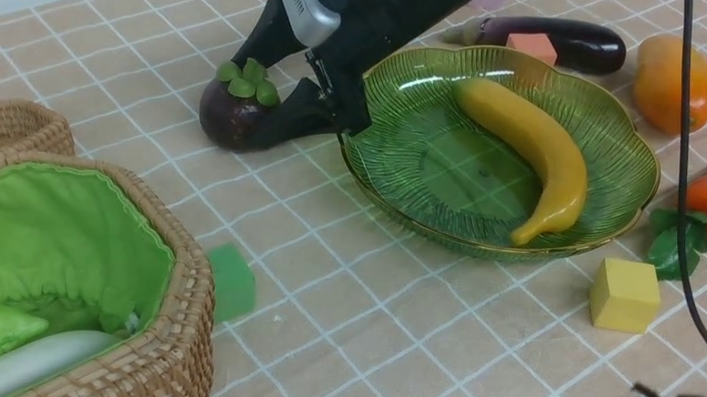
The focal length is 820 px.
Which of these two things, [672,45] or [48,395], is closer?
[48,395]

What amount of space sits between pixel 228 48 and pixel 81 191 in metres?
0.345

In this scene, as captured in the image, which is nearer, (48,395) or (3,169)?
(48,395)

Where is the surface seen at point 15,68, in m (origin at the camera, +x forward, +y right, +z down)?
(0.698, -0.283, -0.109)

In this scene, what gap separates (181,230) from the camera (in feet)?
1.381

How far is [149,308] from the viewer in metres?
0.442

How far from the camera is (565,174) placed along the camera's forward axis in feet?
2.051

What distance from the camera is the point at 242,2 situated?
0.821m

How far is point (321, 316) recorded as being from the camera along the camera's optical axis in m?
0.541

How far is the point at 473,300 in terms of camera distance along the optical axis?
56.9 cm

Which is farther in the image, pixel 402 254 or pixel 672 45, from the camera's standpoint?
pixel 672 45

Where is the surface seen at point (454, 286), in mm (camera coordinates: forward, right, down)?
(577, 71, 62)

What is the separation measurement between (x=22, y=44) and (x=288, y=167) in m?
0.271

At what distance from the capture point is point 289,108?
1.999 feet

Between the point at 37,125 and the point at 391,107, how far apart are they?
0.278 m

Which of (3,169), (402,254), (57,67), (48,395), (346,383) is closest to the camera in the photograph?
(48,395)

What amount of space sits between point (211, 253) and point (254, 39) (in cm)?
19.5

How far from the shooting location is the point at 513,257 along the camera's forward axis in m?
0.564

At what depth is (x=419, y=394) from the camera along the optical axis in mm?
506

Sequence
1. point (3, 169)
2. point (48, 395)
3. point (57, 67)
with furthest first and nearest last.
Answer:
1. point (57, 67)
2. point (3, 169)
3. point (48, 395)

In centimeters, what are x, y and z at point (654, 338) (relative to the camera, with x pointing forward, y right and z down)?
(56.5, 20.6, 9.6)

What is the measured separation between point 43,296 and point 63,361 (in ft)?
0.270

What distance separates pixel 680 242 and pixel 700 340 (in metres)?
0.069
